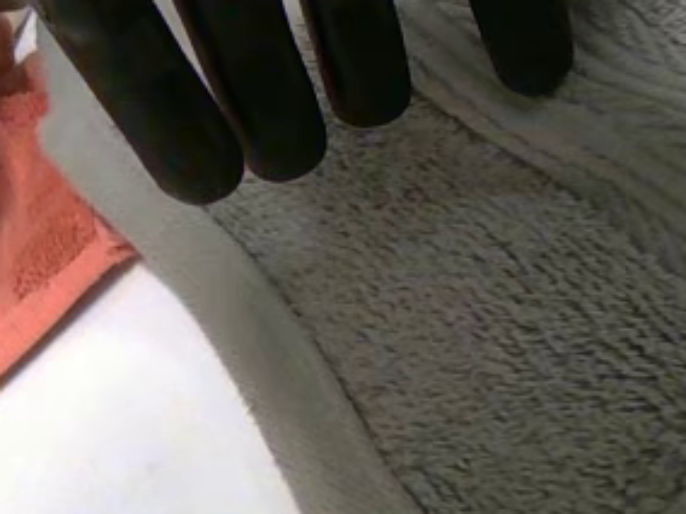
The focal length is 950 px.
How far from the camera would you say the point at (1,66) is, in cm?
Approximately 35.7 centimeters
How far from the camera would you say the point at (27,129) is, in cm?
Approximately 32.2 centimeters
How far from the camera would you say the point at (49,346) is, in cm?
Approximately 23.9 centimeters
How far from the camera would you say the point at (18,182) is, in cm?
Approximately 31.8 centimeters
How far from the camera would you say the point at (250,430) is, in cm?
Approximately 18.5 centimeters
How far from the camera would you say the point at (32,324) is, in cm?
Approximately 24.1 centimeters
